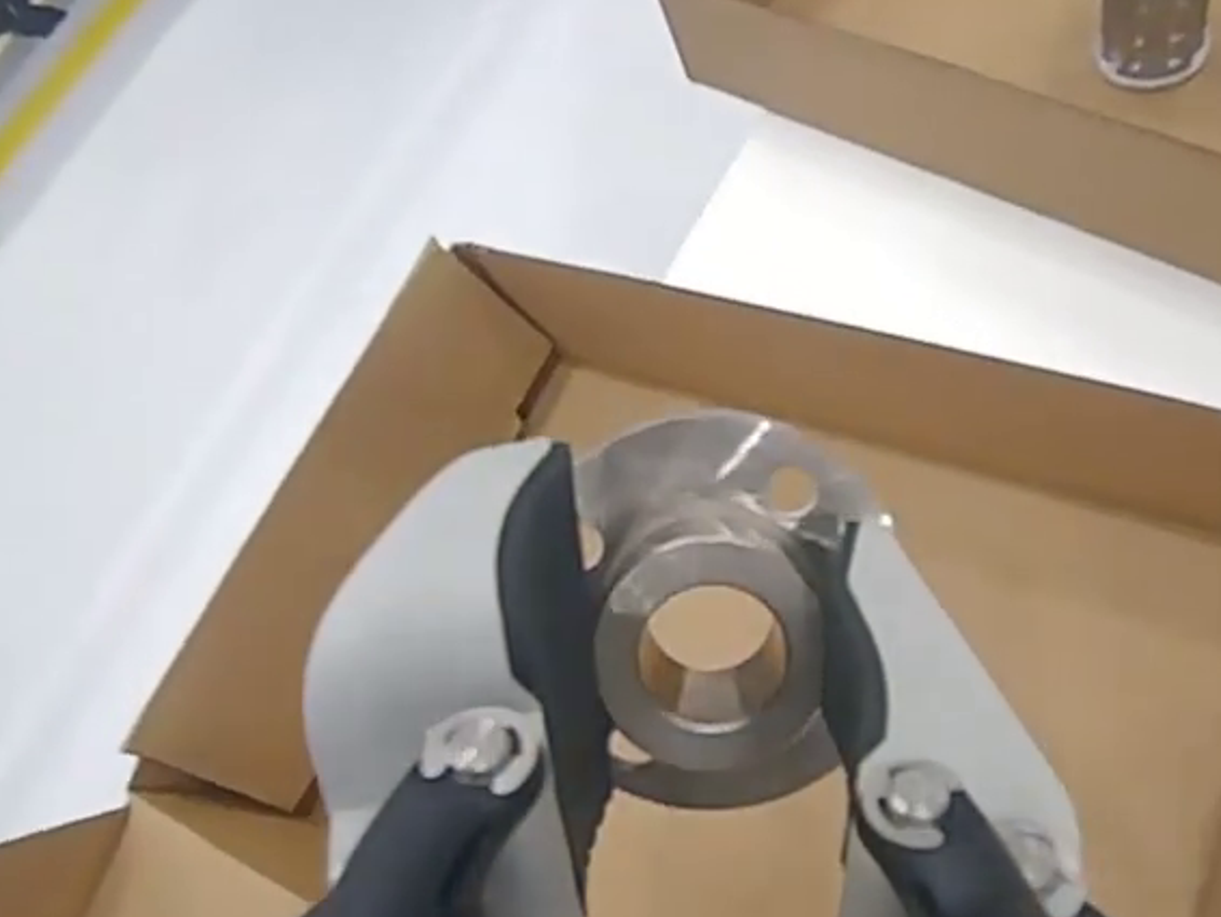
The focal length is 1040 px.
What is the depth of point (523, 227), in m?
1.185
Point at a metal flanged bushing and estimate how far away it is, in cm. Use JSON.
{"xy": [689, 503], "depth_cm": 13.8}
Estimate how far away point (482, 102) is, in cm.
127.4
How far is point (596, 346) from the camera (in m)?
0.398
